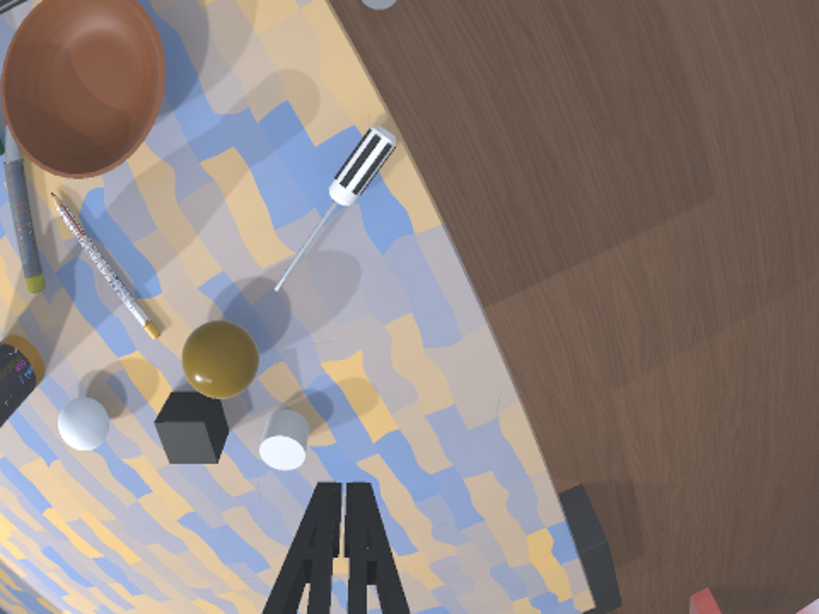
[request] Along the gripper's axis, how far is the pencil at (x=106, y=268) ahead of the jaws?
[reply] 21.0 centimetres
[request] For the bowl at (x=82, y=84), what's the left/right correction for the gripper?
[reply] Left: 17.2 centimetres
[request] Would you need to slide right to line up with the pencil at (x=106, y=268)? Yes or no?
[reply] No
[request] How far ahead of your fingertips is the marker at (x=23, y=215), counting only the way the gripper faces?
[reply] 20.5 centimetres
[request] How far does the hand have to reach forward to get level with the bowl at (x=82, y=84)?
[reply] 21.3 centimetres
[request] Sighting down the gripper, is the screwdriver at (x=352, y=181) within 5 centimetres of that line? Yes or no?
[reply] Yes
